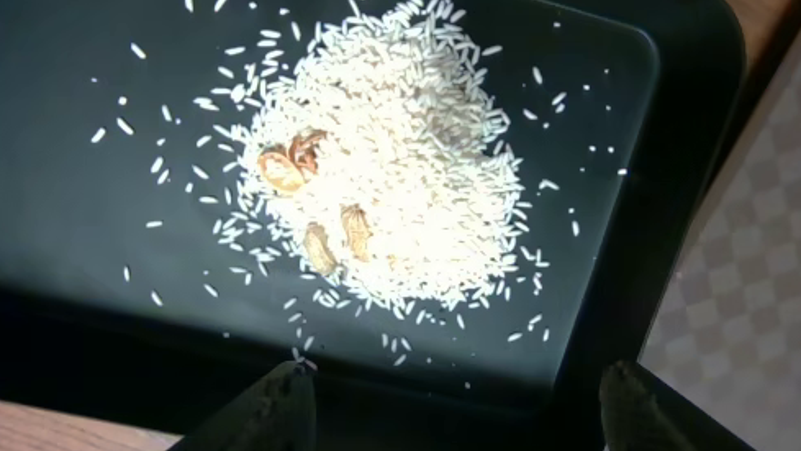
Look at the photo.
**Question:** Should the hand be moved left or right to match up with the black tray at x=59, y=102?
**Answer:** left

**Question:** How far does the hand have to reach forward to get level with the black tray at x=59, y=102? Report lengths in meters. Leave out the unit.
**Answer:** 0.118

